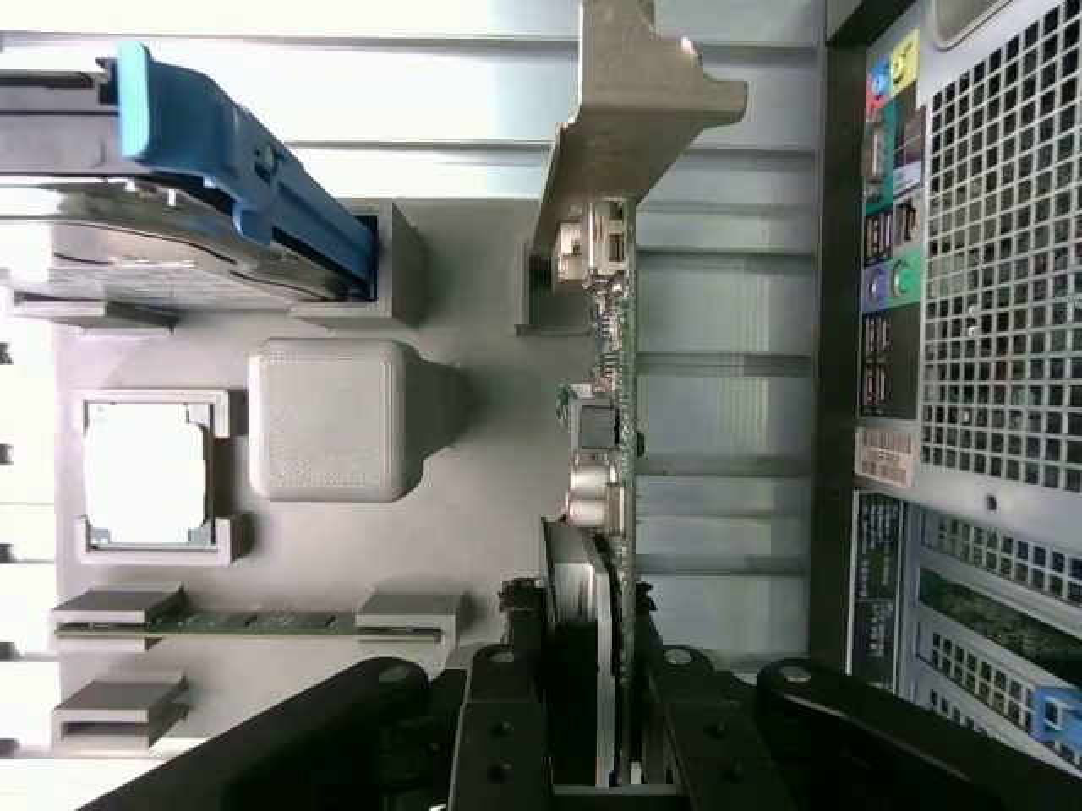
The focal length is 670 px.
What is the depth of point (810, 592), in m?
0.249
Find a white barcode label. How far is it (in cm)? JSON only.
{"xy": [885, 451], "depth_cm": 22.5}
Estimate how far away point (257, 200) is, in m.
0.126
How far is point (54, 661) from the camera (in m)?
0.269
